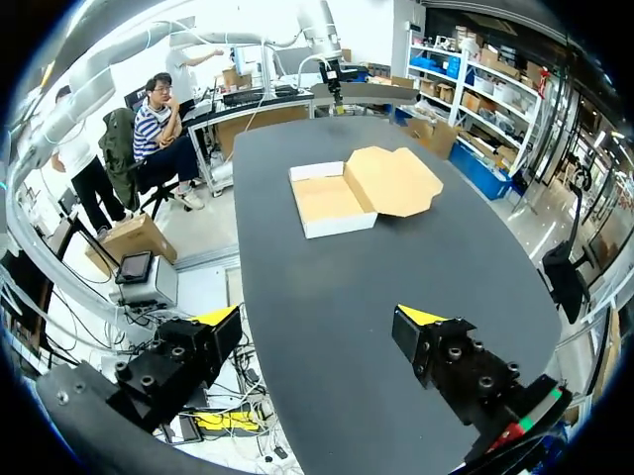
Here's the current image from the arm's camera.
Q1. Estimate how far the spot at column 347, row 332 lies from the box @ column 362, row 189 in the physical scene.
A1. roughly 0.299m

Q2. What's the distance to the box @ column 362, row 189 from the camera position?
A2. roughly 0.447m

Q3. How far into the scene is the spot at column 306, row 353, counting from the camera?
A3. roughly 0.267m

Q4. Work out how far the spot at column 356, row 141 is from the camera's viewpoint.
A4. roughly 0.688m

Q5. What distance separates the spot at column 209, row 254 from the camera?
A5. roughly 1.240m

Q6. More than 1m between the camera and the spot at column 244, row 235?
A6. no

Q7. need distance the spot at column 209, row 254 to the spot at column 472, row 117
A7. roughly 3.703m

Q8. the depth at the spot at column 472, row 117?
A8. roughly 2.116m

